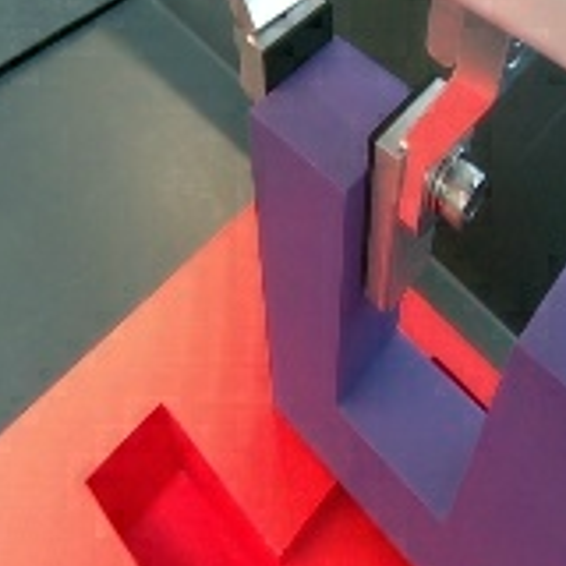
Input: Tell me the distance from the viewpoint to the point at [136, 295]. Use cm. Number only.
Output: 29.4
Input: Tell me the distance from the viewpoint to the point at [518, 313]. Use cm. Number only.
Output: 27.6
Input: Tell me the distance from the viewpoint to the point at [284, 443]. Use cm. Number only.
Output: 19.6
